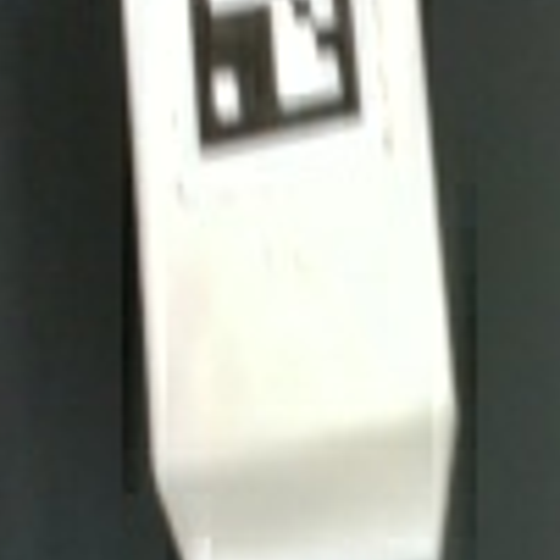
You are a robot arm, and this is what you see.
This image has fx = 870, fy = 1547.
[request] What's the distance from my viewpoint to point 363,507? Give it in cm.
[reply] 11.2 centimeters, roughly.
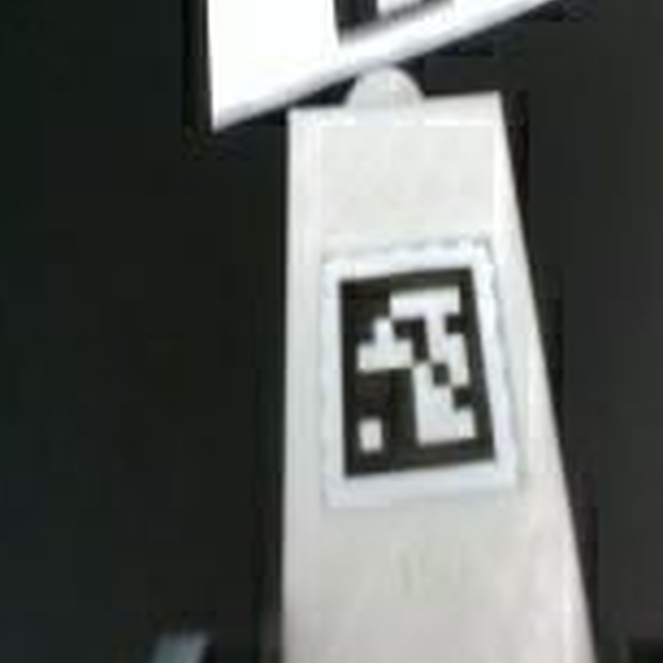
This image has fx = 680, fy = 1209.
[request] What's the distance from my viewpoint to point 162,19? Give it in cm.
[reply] 30.1 centimeters, roughly.
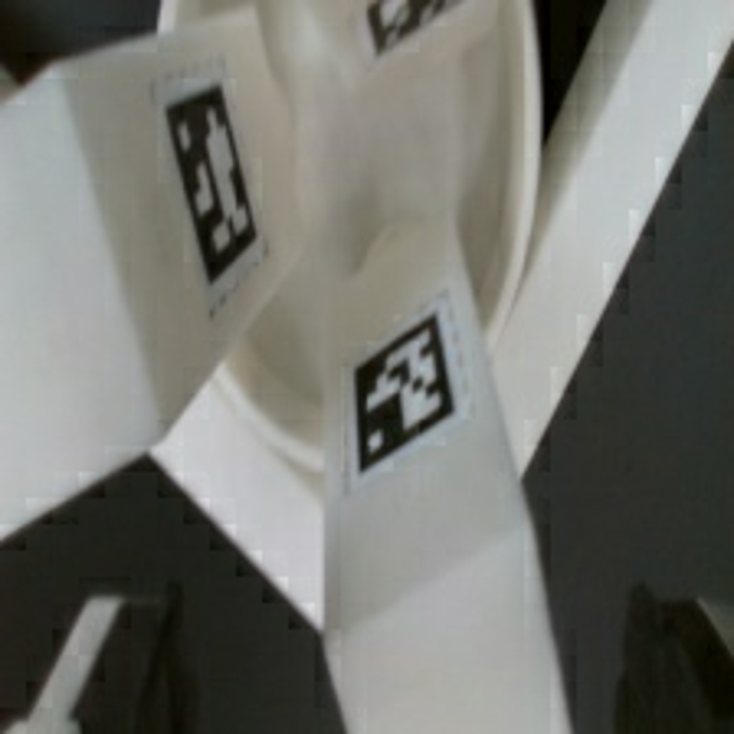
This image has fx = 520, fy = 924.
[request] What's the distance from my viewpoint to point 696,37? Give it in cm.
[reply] 13.0 centimeters, roughly.
